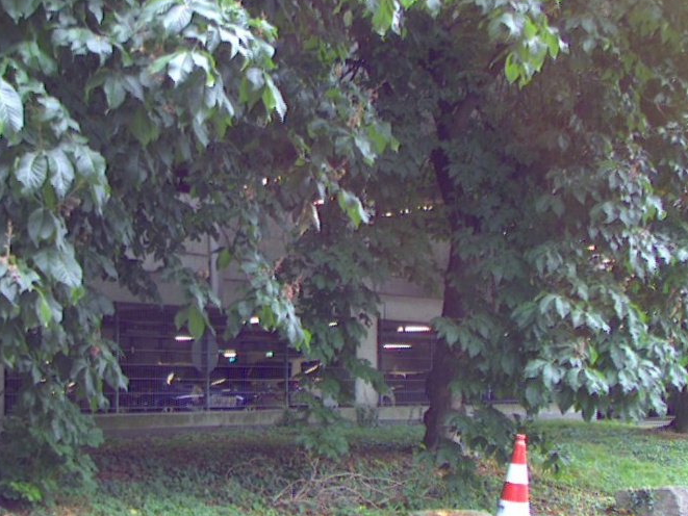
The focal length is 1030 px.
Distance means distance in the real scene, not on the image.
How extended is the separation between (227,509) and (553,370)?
275 cm

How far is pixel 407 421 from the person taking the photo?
18430 mm

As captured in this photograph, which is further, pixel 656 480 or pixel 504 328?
pixel 656 480

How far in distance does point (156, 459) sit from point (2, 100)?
7.97m

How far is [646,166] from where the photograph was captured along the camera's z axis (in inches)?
360

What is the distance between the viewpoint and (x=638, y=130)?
9.66m

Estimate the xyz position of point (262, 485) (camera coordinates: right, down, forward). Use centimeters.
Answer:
(-76, 208, 979)

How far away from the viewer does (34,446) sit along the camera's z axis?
739 centimetres

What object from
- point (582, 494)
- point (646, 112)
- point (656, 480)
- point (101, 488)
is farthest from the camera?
point (656, 480)

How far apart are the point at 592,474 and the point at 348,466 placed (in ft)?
8.86

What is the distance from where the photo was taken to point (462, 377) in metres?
9.64

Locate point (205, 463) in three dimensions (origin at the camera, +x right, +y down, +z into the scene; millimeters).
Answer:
(-1472, 2117, 10962)

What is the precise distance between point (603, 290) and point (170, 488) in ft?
13.2

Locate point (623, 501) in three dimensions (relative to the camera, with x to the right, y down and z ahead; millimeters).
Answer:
(2590, 2251, 10434)

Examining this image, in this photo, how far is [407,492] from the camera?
9.75 meters

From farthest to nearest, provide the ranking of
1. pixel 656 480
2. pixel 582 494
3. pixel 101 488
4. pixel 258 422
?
pixel 258 422
pixel 656 480
pixel 582 494
pixel 101 488

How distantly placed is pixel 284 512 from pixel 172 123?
16.4 ft

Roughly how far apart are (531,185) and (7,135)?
26.4 feet

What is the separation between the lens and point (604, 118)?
9475mm

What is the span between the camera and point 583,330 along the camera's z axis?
9133 millimetres

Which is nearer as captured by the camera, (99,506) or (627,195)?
(99,506)

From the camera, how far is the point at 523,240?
396 inches

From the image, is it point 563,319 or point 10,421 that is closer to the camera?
point 10,421
